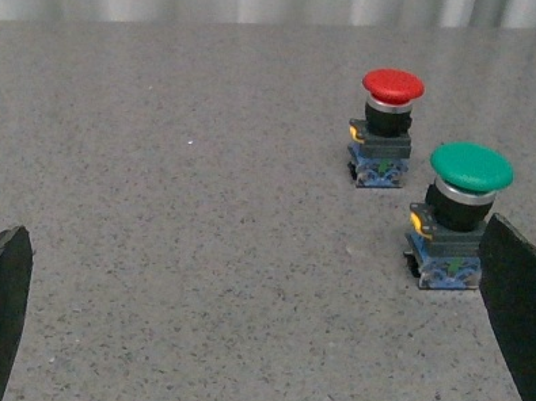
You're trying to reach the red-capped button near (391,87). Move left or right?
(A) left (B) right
B

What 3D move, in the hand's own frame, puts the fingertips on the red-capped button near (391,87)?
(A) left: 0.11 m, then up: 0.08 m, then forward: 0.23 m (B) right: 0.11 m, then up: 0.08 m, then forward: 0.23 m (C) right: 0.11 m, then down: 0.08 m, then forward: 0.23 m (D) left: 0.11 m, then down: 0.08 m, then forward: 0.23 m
C

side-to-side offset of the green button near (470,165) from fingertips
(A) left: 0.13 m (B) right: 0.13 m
B

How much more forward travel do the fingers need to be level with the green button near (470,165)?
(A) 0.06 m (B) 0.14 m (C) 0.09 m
B

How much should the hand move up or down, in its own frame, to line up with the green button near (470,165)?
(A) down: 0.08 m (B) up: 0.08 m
A

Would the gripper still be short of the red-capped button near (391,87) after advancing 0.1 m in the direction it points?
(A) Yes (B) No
A

